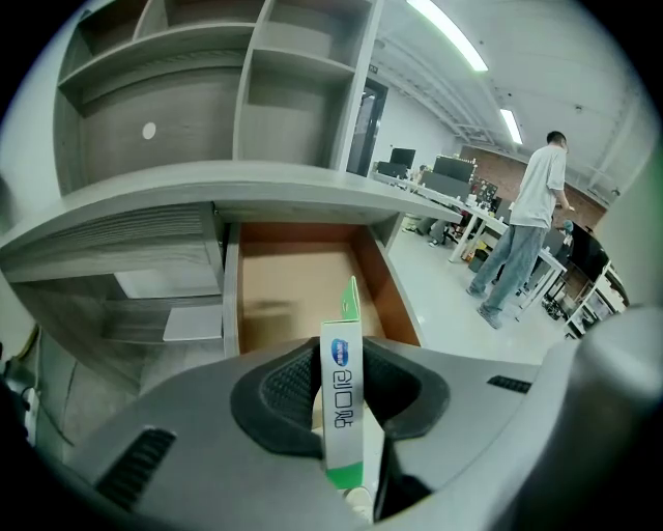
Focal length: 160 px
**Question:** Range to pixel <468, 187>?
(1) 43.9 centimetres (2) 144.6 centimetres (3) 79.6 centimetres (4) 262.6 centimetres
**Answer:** 2

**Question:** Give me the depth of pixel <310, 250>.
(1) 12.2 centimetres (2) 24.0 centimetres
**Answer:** 2

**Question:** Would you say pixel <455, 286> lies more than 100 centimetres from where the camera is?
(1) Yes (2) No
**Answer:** 1

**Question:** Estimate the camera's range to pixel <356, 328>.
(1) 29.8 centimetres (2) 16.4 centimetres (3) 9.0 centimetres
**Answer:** 3

